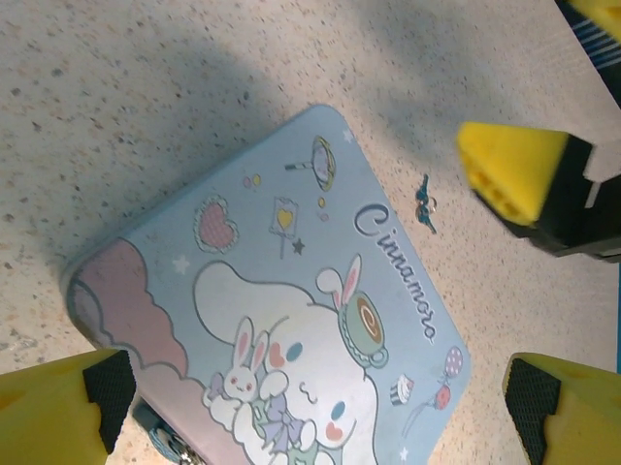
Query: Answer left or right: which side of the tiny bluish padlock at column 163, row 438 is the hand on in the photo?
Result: Right
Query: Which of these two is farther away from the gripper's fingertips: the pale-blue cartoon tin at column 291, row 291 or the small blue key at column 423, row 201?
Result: The small blue key
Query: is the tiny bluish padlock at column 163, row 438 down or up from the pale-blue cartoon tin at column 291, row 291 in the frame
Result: Down
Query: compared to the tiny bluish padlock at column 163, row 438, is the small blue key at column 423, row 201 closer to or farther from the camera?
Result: Farther
